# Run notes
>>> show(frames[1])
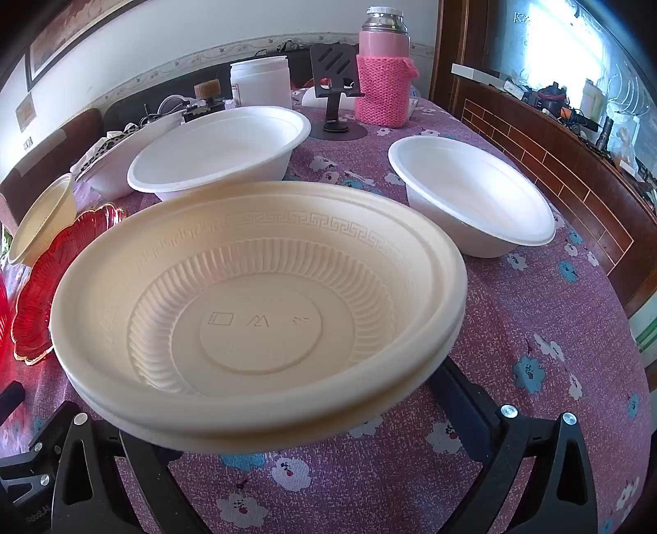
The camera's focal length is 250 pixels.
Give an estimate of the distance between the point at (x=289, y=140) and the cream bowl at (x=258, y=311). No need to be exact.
about 0.15 m
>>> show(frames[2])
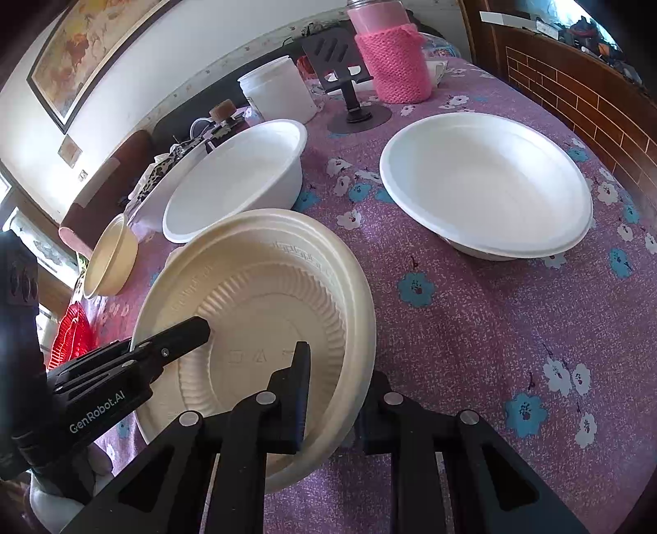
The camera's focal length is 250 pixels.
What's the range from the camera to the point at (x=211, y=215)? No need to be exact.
about 0.23 m
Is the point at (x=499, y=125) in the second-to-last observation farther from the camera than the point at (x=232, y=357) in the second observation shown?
yes
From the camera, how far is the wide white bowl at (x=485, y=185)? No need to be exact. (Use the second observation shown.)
about 0.15 m
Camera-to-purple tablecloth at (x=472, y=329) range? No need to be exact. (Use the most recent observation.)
about 0.11 m
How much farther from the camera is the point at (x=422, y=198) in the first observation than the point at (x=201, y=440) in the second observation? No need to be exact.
0.07 m
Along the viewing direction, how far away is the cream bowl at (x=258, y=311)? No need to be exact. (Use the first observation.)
about 0.12 m
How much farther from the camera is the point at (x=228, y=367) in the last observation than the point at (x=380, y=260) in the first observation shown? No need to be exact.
0.03 m
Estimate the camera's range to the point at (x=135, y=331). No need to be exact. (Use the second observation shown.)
about 0.13 m
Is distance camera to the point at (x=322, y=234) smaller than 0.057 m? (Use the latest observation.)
no
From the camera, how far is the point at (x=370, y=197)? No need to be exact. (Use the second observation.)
about 0.18 m
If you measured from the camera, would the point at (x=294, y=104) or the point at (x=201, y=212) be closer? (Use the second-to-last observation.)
the point at (x=201, y=212)
